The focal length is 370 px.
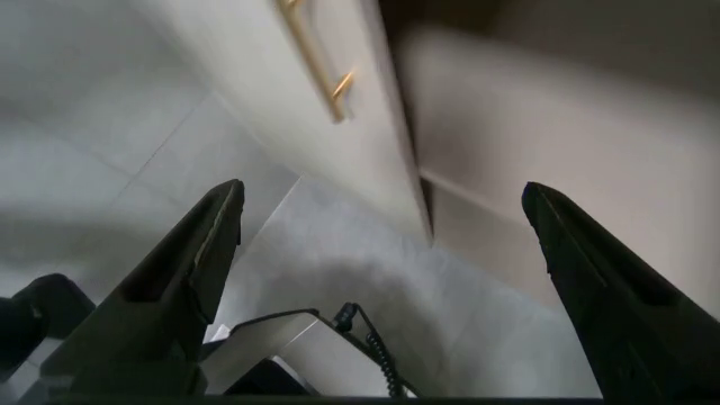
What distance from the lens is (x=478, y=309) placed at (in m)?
0.783

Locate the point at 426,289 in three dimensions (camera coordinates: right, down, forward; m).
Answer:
(0.156, 0.196, 0.829)

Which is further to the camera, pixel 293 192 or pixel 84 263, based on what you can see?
pixel 293 192

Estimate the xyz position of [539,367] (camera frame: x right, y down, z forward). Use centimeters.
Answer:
(35.4, 32.1, 71.4)

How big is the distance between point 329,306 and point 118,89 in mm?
606

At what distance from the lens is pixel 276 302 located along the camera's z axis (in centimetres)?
91.8

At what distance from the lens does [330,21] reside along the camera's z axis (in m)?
0.235

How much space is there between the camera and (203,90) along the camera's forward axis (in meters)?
0.644

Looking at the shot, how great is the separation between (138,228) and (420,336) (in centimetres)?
60.6

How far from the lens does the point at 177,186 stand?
2.323 feet

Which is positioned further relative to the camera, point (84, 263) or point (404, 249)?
point (404, 249)

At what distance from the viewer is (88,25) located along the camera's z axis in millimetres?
475

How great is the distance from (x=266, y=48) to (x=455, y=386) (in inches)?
28.18

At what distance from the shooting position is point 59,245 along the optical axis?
1.936 feet

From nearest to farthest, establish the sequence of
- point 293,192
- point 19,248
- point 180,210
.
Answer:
point 19,248, point 180,210, point 293,192

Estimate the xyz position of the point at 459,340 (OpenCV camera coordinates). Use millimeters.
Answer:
(213, 289, 771)

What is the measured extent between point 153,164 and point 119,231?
137 mm

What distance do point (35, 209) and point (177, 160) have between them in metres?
0.218

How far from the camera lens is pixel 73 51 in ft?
1.569

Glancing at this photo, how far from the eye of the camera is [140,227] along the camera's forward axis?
2.267 ft

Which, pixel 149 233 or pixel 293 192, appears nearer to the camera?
pixel 149 233

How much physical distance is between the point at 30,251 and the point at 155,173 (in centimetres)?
21.1

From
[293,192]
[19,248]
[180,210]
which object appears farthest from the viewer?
[293,192]
